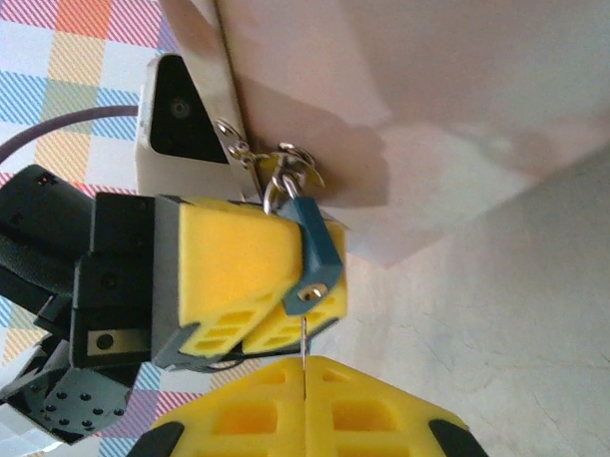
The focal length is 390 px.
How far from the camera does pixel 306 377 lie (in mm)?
79

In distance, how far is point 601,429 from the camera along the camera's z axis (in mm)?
150

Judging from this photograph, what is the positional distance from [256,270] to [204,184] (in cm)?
8.6

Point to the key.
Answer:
[304,350]

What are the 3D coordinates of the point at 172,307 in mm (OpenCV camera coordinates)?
(-38, 23, 112)

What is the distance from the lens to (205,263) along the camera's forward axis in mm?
105

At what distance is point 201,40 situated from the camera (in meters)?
0.085

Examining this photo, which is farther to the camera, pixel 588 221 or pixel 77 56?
pixel 77 56

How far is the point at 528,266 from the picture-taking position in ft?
0.644

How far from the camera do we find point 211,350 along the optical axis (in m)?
0.130

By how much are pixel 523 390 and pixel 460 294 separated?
0.072 metres

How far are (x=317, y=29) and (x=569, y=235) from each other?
0.156 meters

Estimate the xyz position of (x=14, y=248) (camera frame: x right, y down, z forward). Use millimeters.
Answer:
(-147, 10, 194)

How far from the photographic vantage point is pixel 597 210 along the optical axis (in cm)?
16.3

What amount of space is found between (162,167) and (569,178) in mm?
182

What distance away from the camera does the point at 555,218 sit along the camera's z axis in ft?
0.603

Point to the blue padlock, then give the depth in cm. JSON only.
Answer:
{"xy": [314, 250], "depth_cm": 10.0}

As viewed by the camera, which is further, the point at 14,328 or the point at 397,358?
the point at 14,328

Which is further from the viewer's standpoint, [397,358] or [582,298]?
[397,358]
